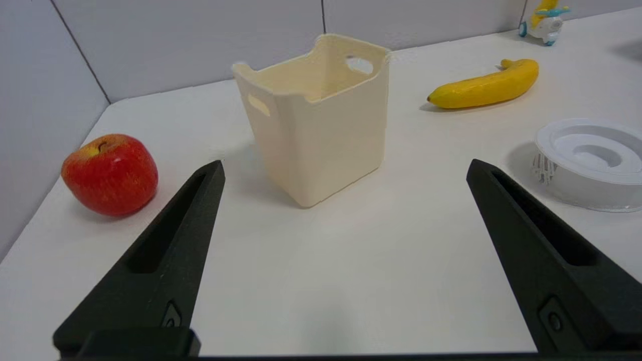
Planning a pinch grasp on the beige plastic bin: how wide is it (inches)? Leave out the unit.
5.3
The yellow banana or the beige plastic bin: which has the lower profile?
yellow banana
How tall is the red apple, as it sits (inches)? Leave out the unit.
2.8
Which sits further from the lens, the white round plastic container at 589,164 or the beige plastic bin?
white round plastic container
